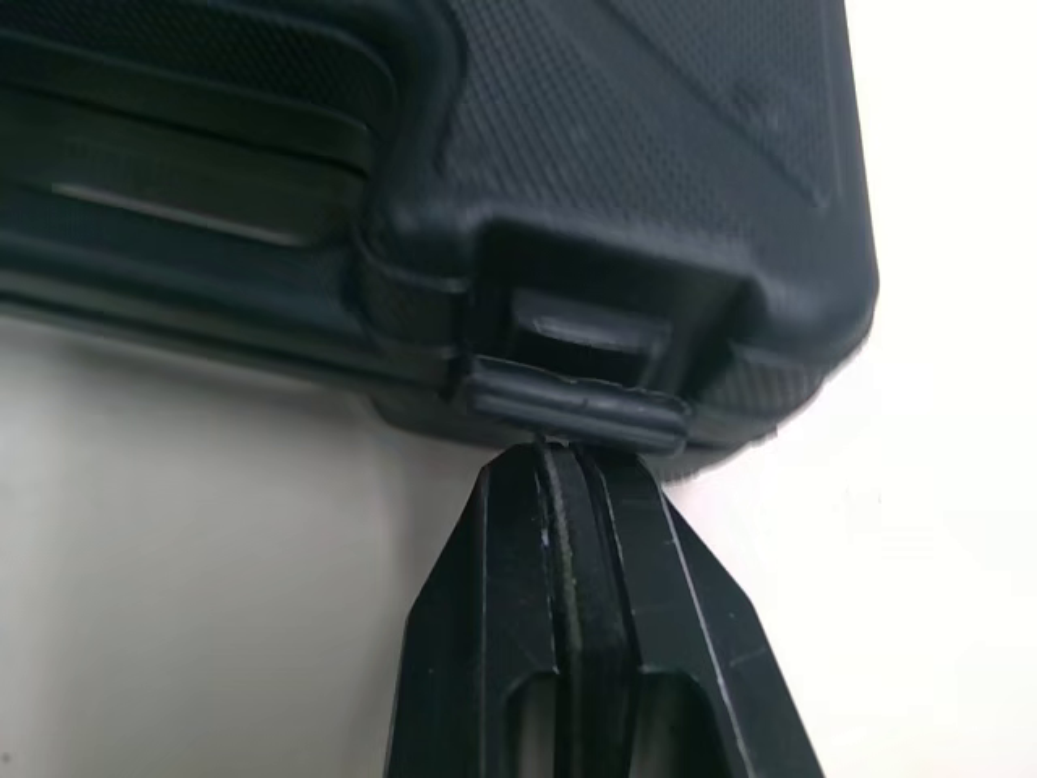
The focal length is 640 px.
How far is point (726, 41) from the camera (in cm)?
7.5
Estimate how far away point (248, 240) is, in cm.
7.7
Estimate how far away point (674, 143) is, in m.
0.067
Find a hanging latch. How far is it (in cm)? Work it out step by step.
Position in the image: (571, 404)
Endpoints: (472, 346), (654, 387)
Apparent size = sqrt((654 - 472)**2 + (387 - 346)**2) = 187 px
Actual size ~ 2.2 cm
Distance from the camera = focal length * actual size / apparent size = 640 * 2.2 / 187 = 7.5 cm
